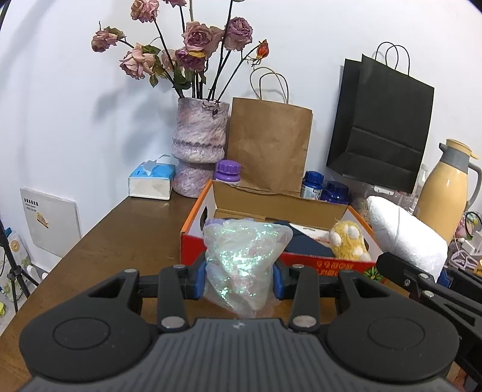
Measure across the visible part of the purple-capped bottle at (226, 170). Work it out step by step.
True span ≈ 5.6 cm
Endpoints: (216, 168), (239, 173)
Span in the image = √((239 - 216)² + (173 - 168)²) = 24 px
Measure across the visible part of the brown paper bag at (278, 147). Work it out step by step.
True span ≈ 20.0 cm
Endpoints: (228, 140), (306, 151)
Span in the image = √((306 - 228)² + (151 - 140)²) = 79 px
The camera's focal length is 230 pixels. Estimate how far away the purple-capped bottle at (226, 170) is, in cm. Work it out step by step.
Depth = focal length × true span / span in the image = 230 × 5.6 / 24 = 53.7 cm
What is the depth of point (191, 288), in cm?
9.5
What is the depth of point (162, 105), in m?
0.573
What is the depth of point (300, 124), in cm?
51.4
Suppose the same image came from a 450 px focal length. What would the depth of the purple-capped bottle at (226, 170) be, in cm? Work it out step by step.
Depth = focal length × true span / span in the image = 450 × 5.6 / 24 = 105.0 cm
